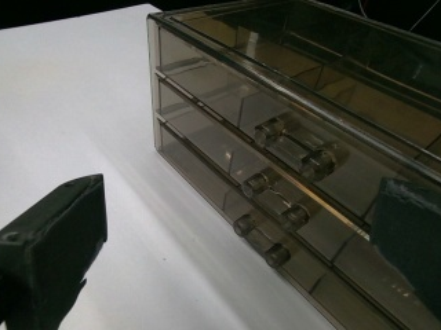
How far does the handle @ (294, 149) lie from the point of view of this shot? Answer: roughly 127 millimetres
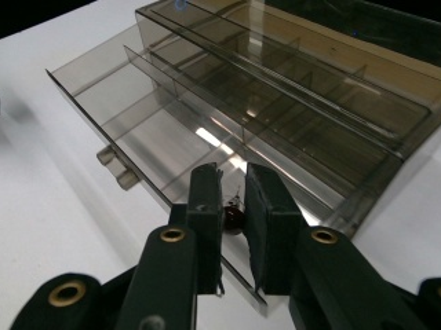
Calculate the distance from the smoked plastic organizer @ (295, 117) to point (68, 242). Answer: roughly 197 millimetres
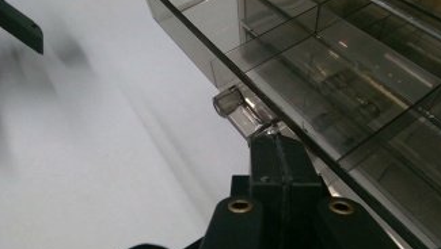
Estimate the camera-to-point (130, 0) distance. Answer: roughly 350 millimetres
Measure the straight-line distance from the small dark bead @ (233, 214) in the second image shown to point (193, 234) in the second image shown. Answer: roughly 30 millimetres
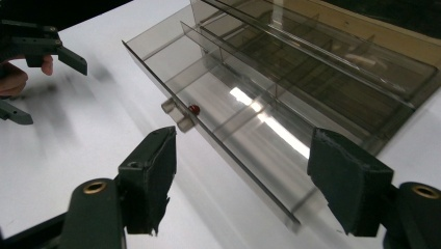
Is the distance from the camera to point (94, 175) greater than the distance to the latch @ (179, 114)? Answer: yes
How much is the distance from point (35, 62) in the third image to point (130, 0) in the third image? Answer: roughly 123 millimetres
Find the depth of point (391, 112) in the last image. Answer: roughly 128 millimetres
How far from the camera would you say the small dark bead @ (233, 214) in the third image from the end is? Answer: roughly 97 millimetres
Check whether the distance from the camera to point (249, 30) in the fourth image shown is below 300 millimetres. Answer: yes
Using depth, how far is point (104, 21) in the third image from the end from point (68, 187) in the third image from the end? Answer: roughly 330 millimetres
